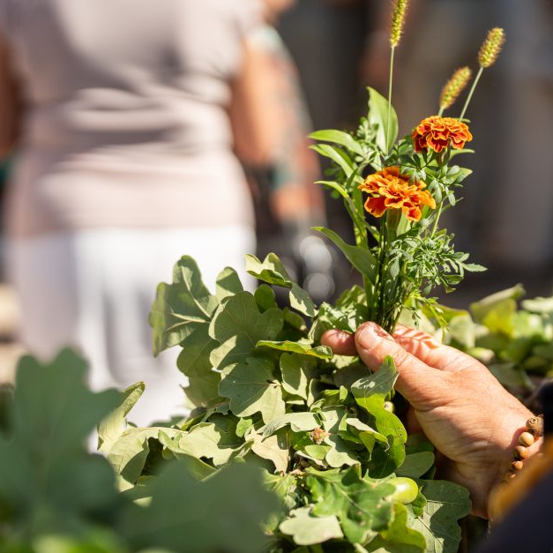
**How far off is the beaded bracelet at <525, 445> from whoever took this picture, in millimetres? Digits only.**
882

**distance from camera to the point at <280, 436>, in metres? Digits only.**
0.873

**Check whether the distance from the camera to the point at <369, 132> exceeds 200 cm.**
No.

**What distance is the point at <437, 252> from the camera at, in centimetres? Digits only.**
87.9

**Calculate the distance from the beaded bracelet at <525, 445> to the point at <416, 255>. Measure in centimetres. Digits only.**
14.0

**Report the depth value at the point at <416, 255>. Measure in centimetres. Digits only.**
88.1

